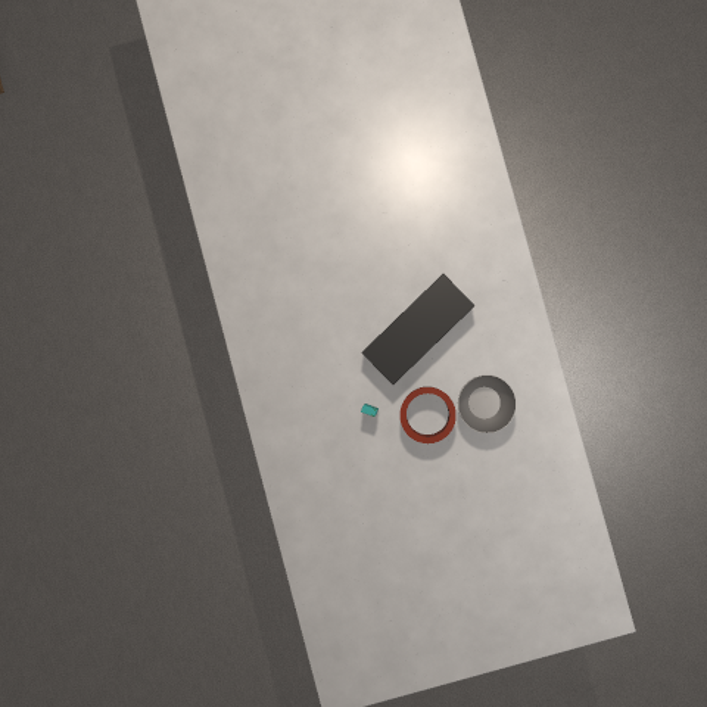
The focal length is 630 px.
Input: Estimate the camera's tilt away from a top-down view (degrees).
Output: approximately 6 degrees
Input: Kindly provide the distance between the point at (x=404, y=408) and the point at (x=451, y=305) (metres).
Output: approximately 0.198m
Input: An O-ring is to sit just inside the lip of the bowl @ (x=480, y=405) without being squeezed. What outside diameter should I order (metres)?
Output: approximately 0.100m
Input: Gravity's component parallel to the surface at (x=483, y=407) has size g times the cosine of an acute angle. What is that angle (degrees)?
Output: approximately 90 degrees
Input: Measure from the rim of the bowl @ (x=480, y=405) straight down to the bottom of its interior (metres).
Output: approximately 0.044m
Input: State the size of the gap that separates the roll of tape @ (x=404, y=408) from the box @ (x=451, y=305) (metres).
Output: approximately 0.031m
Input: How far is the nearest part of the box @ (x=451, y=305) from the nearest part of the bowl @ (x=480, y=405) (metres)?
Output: approximately 0.087m
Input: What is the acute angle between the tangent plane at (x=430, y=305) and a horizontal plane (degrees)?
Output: approximately 0 degrees
